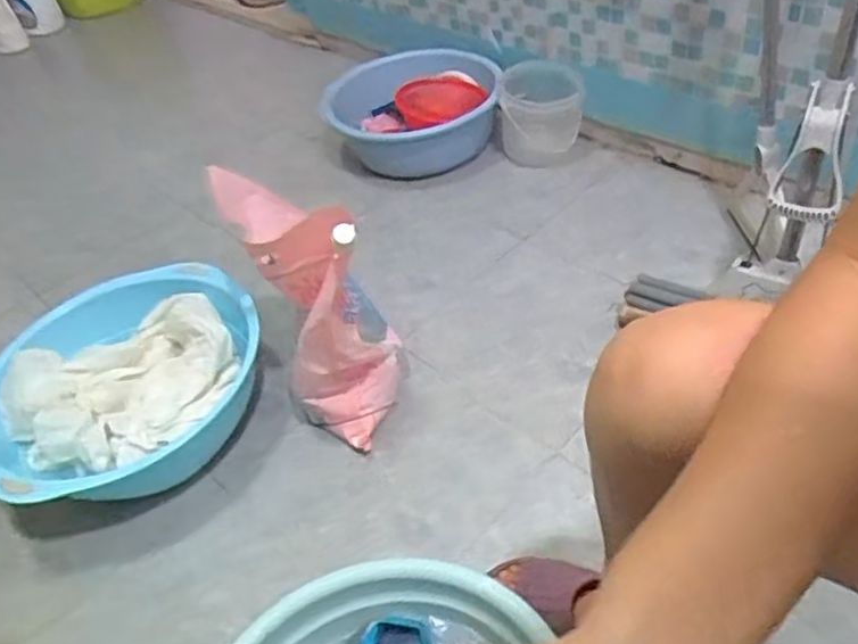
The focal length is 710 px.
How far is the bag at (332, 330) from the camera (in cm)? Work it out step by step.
Edges: (250, 179), (361, 452)
True span ≈ 37.0 cm
Span in pixels = √((361 - 250)² + (452 - 179)²) = 295 px
Depth = focal length × true span / span in pixels = 710 × 37.0 / 295 = 89.1 cm
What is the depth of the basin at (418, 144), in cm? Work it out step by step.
Edges: (320, 111), (496, 111)
True span ≈ 35.3 cm
Span in pixels = 496 - 320 = 176 px
Depth = focal length × true span / span in pixels = 710 × 35.3 / 176 = 142.4 cm
